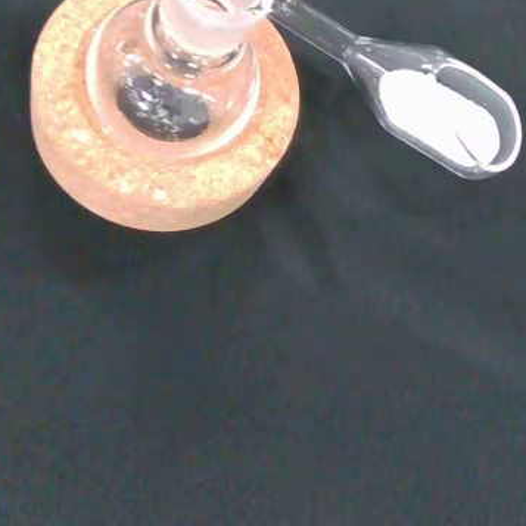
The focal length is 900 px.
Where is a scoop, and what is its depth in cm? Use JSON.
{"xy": [429, 97], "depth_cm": 32.3}
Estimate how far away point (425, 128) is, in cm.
32.4
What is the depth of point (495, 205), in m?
0.336
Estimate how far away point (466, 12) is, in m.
0.360
